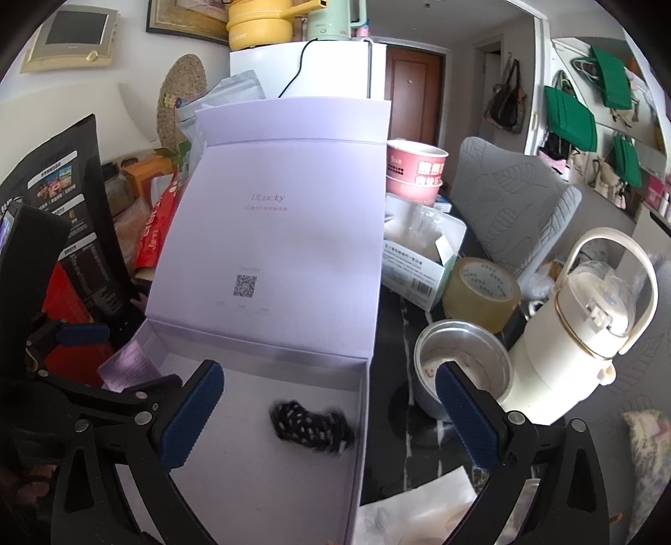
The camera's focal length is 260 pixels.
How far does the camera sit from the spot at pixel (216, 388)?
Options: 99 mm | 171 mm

99 mm

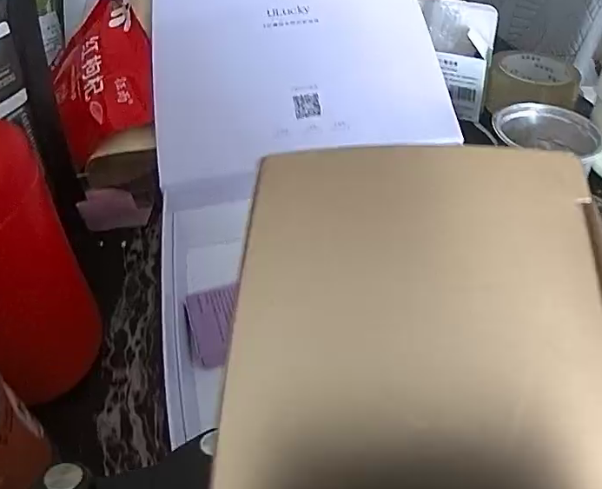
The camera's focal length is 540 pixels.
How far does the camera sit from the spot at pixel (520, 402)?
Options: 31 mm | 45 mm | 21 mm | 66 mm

66 mm

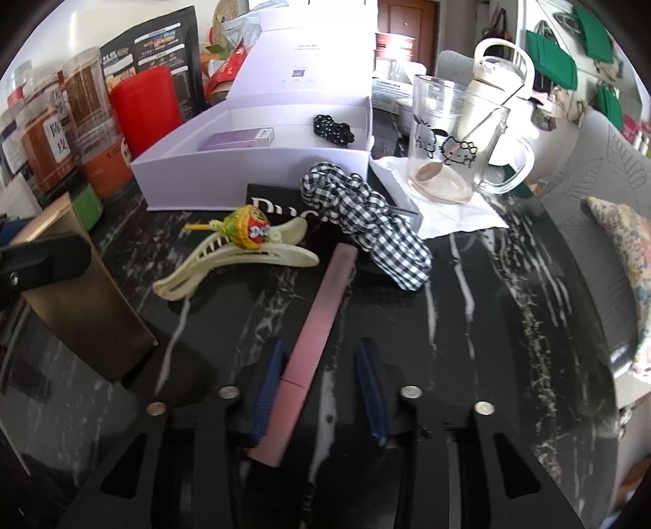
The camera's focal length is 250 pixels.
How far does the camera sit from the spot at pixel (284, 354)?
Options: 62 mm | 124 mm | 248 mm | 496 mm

124 mm

